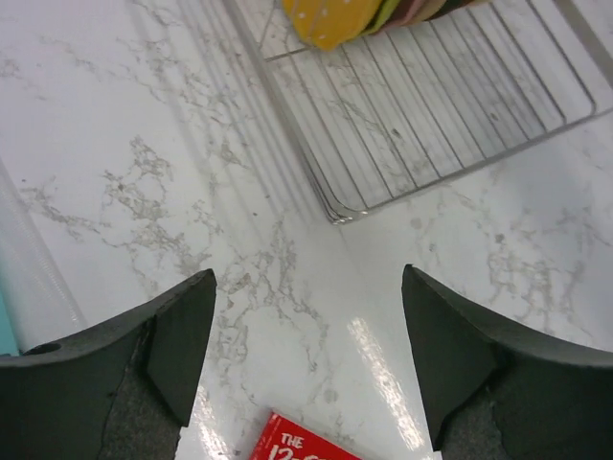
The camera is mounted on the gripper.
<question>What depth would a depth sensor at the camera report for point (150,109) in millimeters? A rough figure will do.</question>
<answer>395 mm</answer>
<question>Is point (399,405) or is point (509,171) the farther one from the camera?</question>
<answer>point (509,171)</answer>
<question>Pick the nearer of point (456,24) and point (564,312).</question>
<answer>point (564,312)</answer>
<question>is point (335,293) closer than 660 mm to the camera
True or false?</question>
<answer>true</answer>
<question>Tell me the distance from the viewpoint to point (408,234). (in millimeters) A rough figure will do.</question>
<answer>397 mm</answer>
